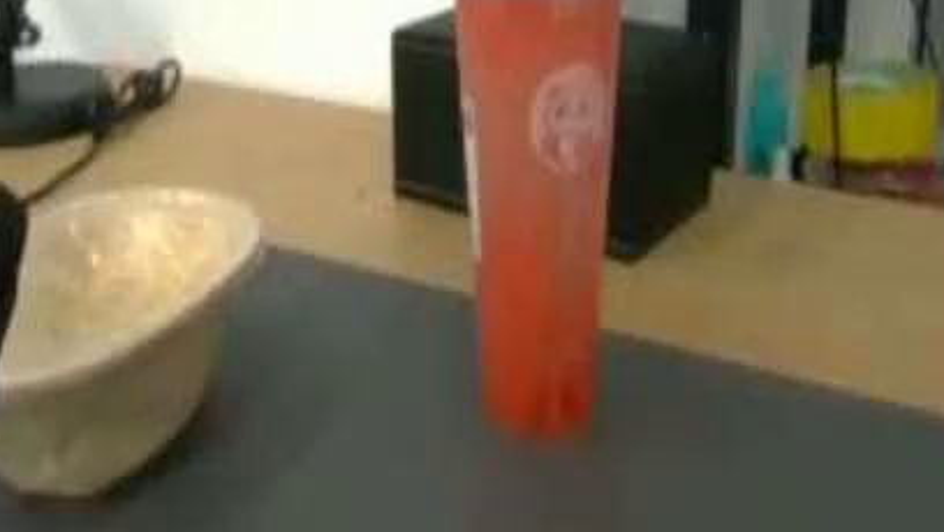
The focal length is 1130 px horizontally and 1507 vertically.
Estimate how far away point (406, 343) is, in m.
0.64
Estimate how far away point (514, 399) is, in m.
0.55
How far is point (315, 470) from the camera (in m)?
0.53
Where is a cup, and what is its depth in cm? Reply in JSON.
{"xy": [535, 181], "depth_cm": 51.2}
